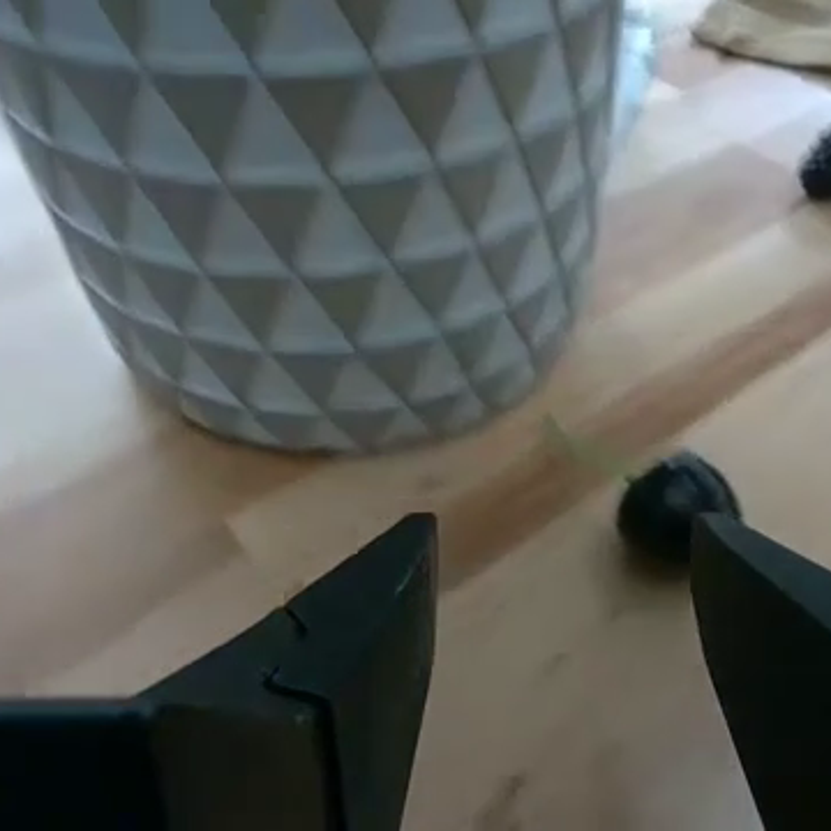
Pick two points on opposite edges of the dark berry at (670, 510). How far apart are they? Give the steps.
Physical size ≈ 2.3 cm
Opposite edges: (631, 544), (718, 471)
Apparent size = √((718 − 631)² + (544 − 471)²) = 114 px
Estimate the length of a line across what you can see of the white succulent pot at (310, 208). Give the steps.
Physical size ≈ 11.0 cm
Opposite edges: (56, 226), (594, 226)
Apparent size = 594 − 56 = 538 px
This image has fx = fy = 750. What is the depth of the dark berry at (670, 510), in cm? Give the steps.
Distance = focal length × physical size / apparent size = 750 × 2.3 / 114 = 15.1 cm
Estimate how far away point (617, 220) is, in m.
0.246
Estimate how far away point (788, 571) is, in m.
0.086
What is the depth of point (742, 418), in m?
0.187
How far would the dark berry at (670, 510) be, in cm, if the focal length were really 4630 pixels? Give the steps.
Distance = focal length × physical size / apparent size = 4630 × 2.3 / 114 = 93.4 cm
